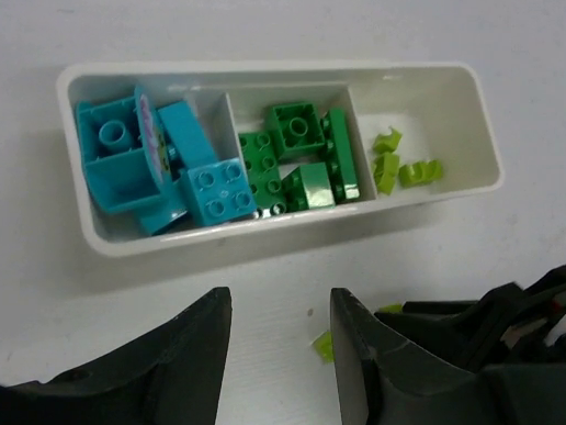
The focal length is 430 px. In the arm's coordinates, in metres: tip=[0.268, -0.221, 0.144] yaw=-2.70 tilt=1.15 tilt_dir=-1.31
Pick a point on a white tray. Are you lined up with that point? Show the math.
White tray: at (430, 101)
Spot straight below the gripper: (213, 319)
Offset right in the image ≈ 0.163 m
Offset up in the image ≈ 0.175 m
Image right, in the arm's axes = (cos(yaw), sin(yaw)) = (cos(-2.70), sin(-2.70)) = (-0.904, -0.427)
Image up, in the arm's axes = (-sin(yaw), cos(yaw)) = (0.427, -0.904)
Move = offset right * image right + offset up * image up = 0.163 * (-0.904, -0.427) + 0.175 * (0.427, -0.904) = (-0.073, -0.228) m
Target = tip + move = (0.268, -0.221) + (-0.073, -0.228) = (0.195, -0.449) m
Distance to move = sqrt((-0.073)^2 + (-0.228)^2) = 0.239 m
Lined up (within 0.02 m)? 0.239 >= 0.02, so no
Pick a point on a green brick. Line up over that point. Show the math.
Green brick: at (306, 186)
Spot straight below the gripper: (213, 319)
Offset right in the image ≈ 0.047 m
Offset up in the image ≈ 0.082 m
Image right, in the arm's axes = (cos(yaw), sin(yaw)) = (cos(-2.70), sin(-2.70)) = (-0.904, -0.427)
Image up, in the arm's axes = (-sin(yaw), cos(yaw)) = (0.427, -0.904)
Move = offset right * image right + offset up * image up = 0.047 * (-0.904, -0.427) + 0.082 * (0.427, -0.904) = (-0.007, -0.094) m
Target = tip + move = (0.268, -0.221) + (-0.007, -0.094) = (0.261, -0.315) m
Distance to move = sqrt((-0.007)^2 + (-0.094)^2) = 0.094 m
Lined up before the move (within 0.02 m)? 0.094 >= 0.02, so no
